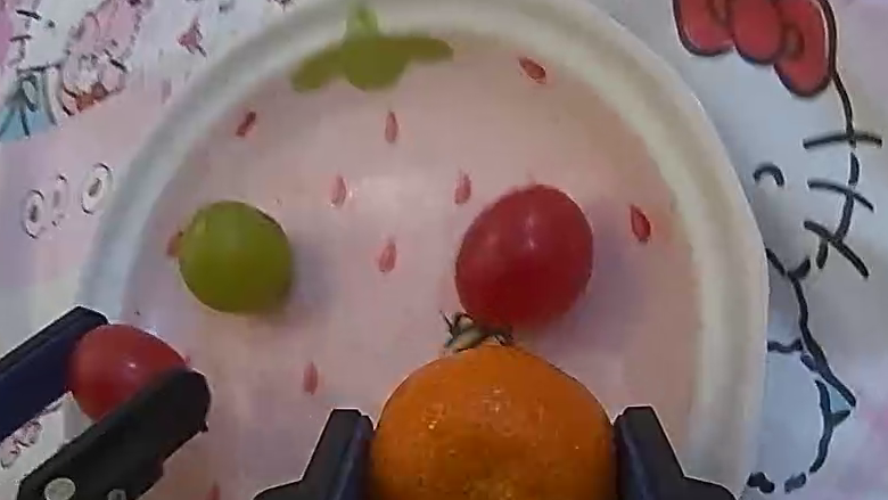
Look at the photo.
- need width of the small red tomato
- About 35 mm.
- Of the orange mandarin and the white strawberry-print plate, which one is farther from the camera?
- The white strawberry-print plate, by depth.
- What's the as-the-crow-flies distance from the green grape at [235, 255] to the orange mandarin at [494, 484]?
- ~112 mm
